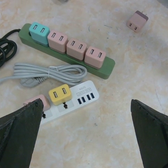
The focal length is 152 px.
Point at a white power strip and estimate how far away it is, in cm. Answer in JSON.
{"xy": [84, 98], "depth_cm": 33.3}
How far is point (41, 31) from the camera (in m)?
0.323
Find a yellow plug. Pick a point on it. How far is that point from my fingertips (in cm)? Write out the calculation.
Where the fingertips would meet: pixel (86, 103), depth ~ 14.9 cm
Yellow plug: pixel (60, 95), depth ~ 28.5 cm
Forward = object depth - fingertip depth = 28.5 - 14.9 = 13.6 cm
Right of the fingertips ~ -5.0 cm
Down from the fingertips ~ 0.1 cm
Straight-line distance = sqrt(forward**2 + right**2 + down**2) = sqrt(13.6**2 + (-5.0)**2 + 0.1**2) = 14.5 cm
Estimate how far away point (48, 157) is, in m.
0.321
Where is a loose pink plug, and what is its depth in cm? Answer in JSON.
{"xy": [137, 21], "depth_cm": 41.1}
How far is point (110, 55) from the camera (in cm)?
40.3
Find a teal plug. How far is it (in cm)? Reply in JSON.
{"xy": [38, 32], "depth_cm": 32.1}
